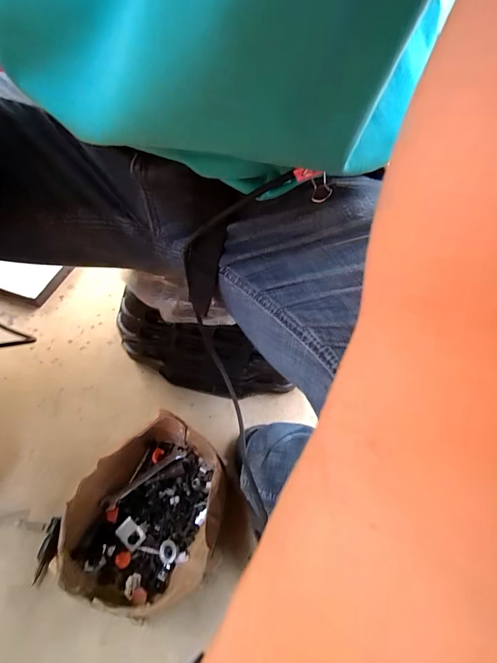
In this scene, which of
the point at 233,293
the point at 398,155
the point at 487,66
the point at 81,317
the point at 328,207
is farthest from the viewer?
the point at 81,317

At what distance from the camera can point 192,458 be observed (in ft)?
1.679

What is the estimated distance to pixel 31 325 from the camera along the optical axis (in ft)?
2.070

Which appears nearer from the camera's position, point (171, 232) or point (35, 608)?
point (171, 232)

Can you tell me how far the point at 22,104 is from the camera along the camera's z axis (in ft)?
0.900

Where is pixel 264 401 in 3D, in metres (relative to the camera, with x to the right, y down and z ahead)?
(0.027, 0.121, 0.588)

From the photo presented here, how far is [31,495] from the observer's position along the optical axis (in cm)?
46.7

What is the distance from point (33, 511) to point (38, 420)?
13.6 cm

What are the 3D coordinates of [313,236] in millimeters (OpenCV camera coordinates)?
(42, -62, 220)

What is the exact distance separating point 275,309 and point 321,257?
4.6cm

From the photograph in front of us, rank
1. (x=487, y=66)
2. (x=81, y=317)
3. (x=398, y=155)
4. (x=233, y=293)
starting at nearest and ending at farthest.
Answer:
(x=487, y=66), (x=398, y=155), (x=233, y=293), (x=81, y=317)

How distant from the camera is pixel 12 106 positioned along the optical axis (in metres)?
0.273

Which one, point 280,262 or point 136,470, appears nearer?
point 280,262

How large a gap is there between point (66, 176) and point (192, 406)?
0.378 metres

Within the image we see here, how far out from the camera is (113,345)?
61.7cm

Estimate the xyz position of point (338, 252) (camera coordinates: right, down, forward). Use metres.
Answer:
(0.054, -0.048, 0.204)

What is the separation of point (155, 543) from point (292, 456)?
0.808 ft

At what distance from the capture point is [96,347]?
609 millimetres

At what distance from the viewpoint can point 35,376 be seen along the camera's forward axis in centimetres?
57.7

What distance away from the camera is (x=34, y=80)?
187mm

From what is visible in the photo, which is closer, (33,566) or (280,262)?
(280,262)

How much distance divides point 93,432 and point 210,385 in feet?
0.636

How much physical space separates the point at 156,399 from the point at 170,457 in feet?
0.338
